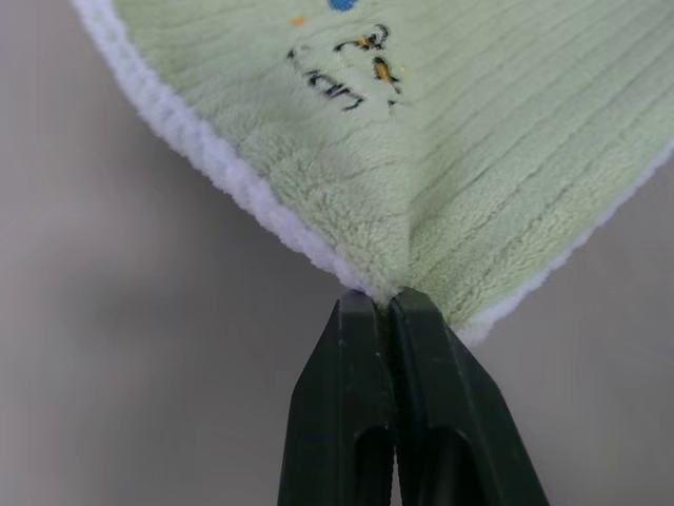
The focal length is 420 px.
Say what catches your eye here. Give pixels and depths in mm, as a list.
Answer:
- dark printed motif (384, 73): 128 mm

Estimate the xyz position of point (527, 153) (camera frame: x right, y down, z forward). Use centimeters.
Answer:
(6.0, -3.2, 13.1)

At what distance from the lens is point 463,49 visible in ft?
0.495

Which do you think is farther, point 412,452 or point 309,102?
point 309,102

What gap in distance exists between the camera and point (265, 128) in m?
0.100

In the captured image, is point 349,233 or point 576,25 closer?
point 349,233

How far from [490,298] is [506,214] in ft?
0.093

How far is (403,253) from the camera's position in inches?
3.55

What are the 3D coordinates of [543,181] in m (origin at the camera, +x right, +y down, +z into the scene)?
(0.063, -0.022, 0.126)

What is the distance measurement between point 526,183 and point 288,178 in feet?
0.248

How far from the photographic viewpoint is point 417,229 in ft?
0.347

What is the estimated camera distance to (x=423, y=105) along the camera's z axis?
5.18 inches

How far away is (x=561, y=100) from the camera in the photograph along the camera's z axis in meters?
0.148

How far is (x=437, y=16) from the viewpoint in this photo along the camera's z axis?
151 mm

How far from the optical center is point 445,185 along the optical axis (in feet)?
0.389

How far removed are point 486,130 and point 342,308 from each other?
0.088 meters

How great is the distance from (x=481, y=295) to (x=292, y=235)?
0.160ft

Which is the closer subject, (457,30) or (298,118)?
(298,118)
